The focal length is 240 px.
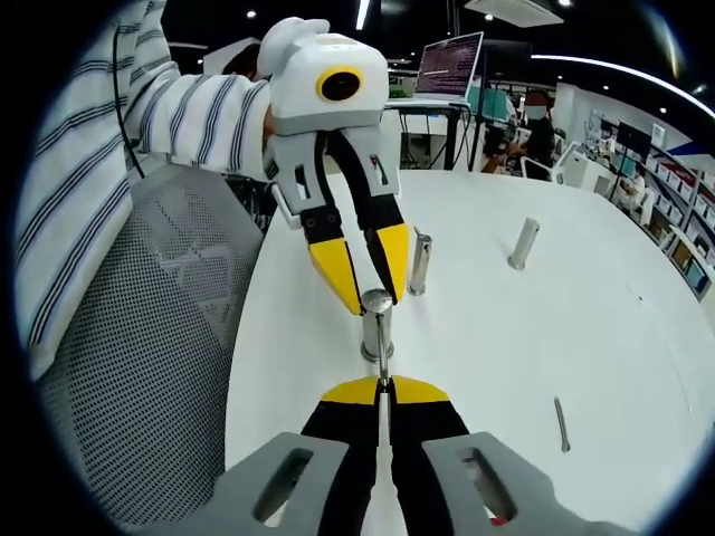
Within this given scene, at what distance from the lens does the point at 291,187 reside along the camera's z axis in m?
0.13

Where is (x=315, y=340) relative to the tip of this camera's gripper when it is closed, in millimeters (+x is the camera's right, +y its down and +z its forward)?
(-53, -4, 67)

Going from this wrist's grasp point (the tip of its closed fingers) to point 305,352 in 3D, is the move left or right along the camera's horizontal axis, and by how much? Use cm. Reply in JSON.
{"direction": "left", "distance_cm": 6.0}

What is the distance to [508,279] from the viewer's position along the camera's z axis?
246 mm

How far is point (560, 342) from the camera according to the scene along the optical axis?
177 millimetres

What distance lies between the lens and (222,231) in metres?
0.24

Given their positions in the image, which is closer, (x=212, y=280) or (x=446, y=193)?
(x=212, y=280)

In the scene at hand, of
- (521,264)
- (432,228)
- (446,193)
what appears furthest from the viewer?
(446,193)

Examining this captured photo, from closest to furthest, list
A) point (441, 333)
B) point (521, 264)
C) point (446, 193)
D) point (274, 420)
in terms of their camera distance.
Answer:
point (274, 420) < point (441, 333) < point (521, 264) < point (446, 193)

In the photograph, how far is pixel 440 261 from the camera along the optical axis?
0.883 ft

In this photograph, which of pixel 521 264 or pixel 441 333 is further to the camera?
pixel 521 264

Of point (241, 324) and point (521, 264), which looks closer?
point (241, 324)

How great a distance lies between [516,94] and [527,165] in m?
3.81

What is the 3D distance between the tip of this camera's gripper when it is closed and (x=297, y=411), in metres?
0.07

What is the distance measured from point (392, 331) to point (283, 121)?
0.18m

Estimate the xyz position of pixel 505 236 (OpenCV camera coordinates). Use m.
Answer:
(0.200, -0.056, 0.315)

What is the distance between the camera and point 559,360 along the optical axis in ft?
0.53

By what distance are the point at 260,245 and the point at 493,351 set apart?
1.032 feet

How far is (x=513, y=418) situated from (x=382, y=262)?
0.16 m

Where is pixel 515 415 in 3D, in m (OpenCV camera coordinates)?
(0.110, 0.110, 0.133)

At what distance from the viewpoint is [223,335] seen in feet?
0.68

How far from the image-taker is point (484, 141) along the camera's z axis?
70.08 inches

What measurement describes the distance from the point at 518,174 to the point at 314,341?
2.25 meters

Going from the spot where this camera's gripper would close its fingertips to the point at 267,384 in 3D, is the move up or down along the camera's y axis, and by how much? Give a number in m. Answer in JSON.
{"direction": "down", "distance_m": 0.027}

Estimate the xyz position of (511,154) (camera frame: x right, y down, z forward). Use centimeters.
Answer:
(122.5, -105.1, 164.9)

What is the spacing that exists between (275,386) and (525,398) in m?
0.20

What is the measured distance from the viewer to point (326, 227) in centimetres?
13.3
